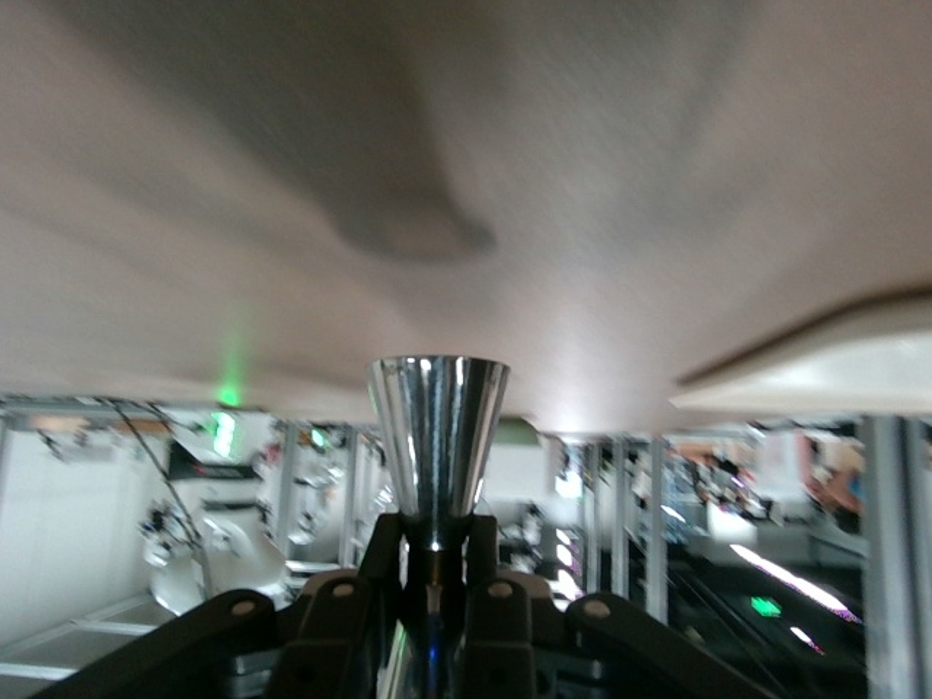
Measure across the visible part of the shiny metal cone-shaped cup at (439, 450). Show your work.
Real span ~ 4.9 cm
Opposite edges: (439, 356), (439, 549)
Apparent span = 549 - 356 = 193 px
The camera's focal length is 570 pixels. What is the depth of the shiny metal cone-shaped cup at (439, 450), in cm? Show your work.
Distance = focal length * real span / apparent span = 570 * 4.9 / 193 = 14.5 cm
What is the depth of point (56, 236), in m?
0.15
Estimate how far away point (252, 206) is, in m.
0.13
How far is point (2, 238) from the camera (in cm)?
15.5
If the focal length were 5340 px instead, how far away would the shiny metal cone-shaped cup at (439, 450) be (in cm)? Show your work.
Distance = focal length * real span / apparent span = 5340 * 4.9 / 193 = 135.6 cm
